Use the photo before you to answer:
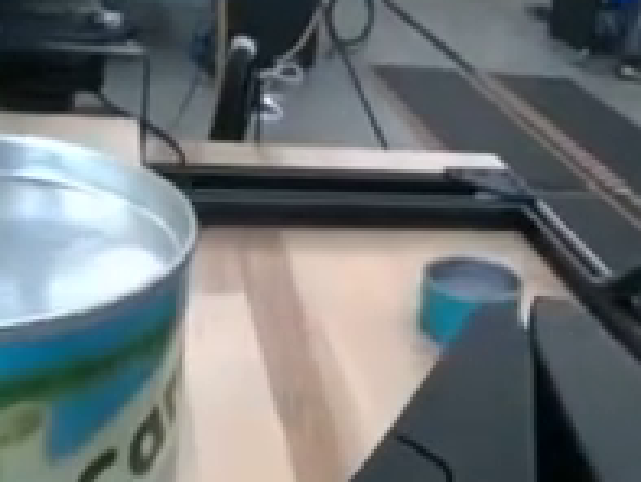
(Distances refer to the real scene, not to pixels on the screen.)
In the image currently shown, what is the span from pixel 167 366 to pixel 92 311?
0.065ft

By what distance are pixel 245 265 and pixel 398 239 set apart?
0.134 metres

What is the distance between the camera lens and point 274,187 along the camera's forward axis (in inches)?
33.19

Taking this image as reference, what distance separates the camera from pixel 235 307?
670mm

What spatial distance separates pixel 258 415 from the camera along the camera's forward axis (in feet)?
1.834

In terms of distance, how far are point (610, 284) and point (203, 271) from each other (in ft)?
0.910

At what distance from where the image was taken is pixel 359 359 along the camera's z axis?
62.5 centimetres

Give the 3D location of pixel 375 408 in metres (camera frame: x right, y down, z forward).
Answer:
(0.031, 0.090, 0.578)

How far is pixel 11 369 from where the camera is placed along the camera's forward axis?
0.418 feet

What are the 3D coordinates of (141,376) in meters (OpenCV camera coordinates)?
(-0.023, 0.017, 0.142)

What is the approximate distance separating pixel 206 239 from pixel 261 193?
0.250 ft

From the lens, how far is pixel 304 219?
0.808 meters

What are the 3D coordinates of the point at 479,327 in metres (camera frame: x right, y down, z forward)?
(0.015, 0.008, 0.098)

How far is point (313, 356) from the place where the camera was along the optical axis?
623mm

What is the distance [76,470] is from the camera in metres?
0.138

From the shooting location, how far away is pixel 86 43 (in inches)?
27.24
